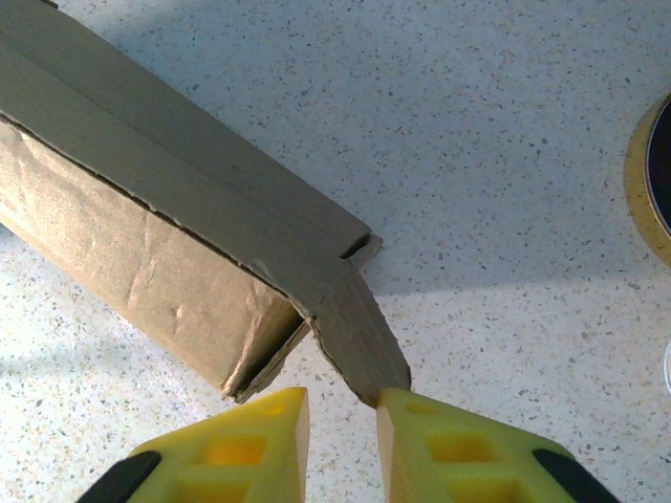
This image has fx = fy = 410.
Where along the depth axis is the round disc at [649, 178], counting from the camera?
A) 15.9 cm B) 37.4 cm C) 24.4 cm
C) 24.4 cm

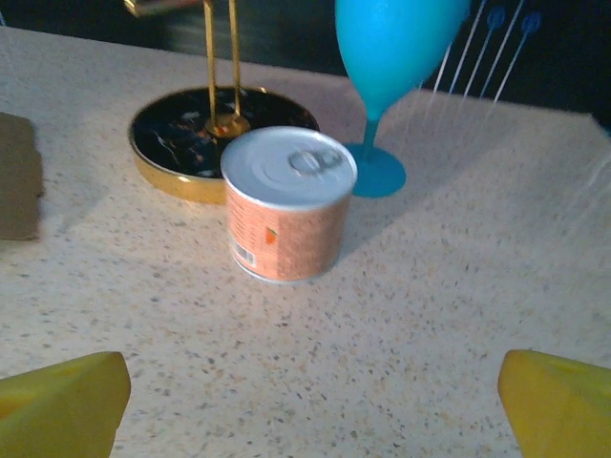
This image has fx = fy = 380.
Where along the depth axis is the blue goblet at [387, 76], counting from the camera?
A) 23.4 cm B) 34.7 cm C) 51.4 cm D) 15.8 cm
A) 23.4 cm

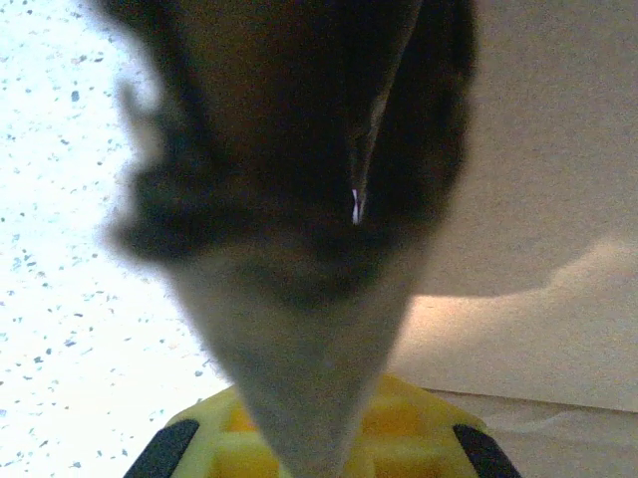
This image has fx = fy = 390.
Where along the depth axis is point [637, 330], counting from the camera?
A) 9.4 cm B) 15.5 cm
B) 15.5 cm

